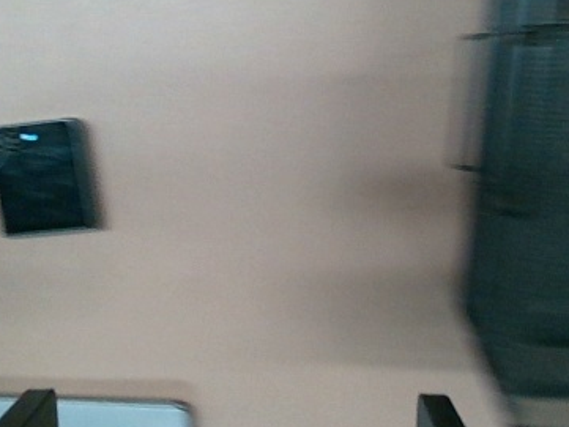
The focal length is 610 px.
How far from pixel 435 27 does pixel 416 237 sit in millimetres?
147

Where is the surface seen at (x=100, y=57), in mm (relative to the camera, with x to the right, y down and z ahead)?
(-132, -112, 431)

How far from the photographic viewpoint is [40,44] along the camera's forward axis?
17.02 inches

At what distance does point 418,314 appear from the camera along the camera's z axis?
17.94 inches

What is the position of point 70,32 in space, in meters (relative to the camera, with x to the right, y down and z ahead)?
(-0.153, -0.130, 0.428)

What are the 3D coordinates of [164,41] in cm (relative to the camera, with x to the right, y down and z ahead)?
(-8.4, -12.1, 42.4)

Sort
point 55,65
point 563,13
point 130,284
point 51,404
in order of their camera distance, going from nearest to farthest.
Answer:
point 51,404
point 563,13
point 55,65
point 130,284

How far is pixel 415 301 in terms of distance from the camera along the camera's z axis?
0.45 m

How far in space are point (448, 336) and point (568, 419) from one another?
15.1 centimetres

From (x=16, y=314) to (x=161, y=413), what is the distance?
0.14 meters

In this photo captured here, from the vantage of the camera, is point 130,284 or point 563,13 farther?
point 130,284

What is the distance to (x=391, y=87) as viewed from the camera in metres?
0.42

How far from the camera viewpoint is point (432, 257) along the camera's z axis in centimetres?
44.4

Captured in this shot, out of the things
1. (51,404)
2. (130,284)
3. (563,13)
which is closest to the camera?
(51,404)

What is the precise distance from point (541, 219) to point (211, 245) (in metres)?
0.24

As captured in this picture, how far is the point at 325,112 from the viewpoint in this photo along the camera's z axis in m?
0.42

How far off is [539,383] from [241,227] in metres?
0.22

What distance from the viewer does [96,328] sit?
48.5 centimetres

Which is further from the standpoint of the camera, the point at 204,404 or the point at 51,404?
the point at 204,404

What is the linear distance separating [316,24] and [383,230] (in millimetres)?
153

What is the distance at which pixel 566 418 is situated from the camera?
1.016 feet

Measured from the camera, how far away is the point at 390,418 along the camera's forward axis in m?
0.48

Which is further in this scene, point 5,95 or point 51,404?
point 5,95
